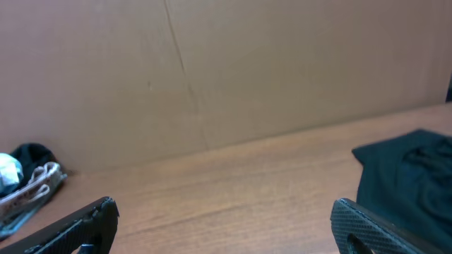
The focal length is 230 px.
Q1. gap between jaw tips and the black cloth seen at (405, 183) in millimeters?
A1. About 403 mm straight-line.

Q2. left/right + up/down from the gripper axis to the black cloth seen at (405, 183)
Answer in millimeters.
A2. It's 292 mm right and 165 mm down.

